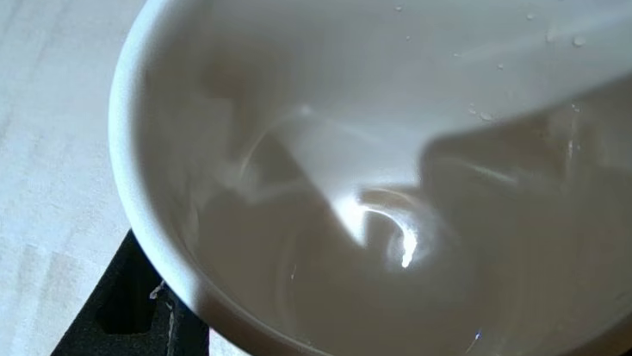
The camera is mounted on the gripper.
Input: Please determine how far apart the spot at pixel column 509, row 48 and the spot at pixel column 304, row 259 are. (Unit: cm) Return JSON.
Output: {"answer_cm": 7.2}
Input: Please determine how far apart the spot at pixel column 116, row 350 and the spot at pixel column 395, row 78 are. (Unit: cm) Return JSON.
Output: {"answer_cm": 7.1}
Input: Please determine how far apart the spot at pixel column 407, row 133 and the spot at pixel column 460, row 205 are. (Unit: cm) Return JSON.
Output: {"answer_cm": 2.3}
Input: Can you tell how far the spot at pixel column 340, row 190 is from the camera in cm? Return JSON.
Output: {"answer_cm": 13.9}
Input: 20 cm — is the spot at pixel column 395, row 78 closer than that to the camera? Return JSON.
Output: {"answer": true}
